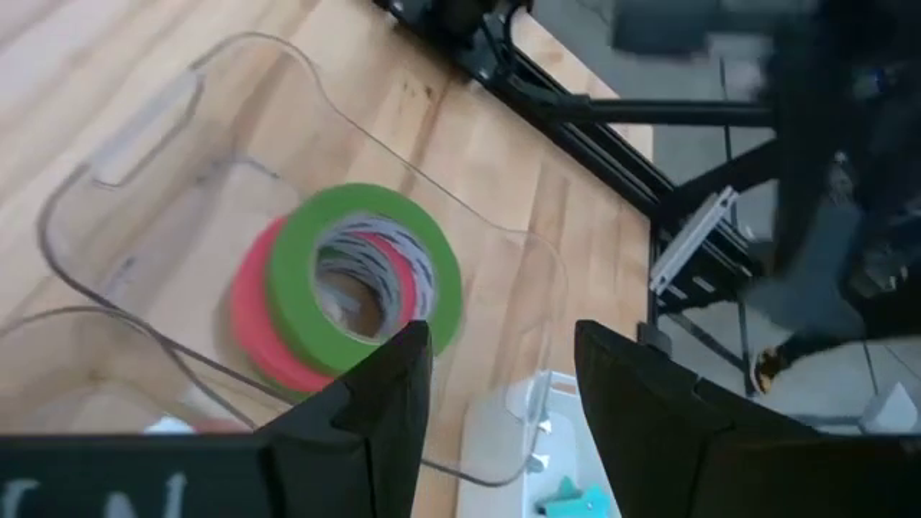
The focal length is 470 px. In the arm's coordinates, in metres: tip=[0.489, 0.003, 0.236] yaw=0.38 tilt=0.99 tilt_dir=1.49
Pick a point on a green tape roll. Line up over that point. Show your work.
Green tape roll: at (324, 346)
Going straight down, the gripper lands at: (262, 449)
Gap right in the image ≈ 0.004 m
Gap up in the image ≈ 0.044 m
Image right, in the arm's axes = (cos(yaw), sin(yaw)) = (cos(0.38), sin(0.38)) = (0.929, 0.371)
Image up, in the arm's axes = (-sin(yaw), cos(yaw)) = (-0.371, 0.929)
Move = gap right * image right + gap up * image up = 0.004 * (0.929, 0.371) + 0.044 * (-0.371, 0.929) = (-0.013, 0.042) m
New position = tip + move = (0.489, 0.003) + (-0.013, 0.042) = (0.476, 0.045) m
Distance to move = sqrt((-0.013)^2 + 0.042^2) = 0.044 m
Already lined up (within 0.02 m)? 0.044 >= 0.02, so no
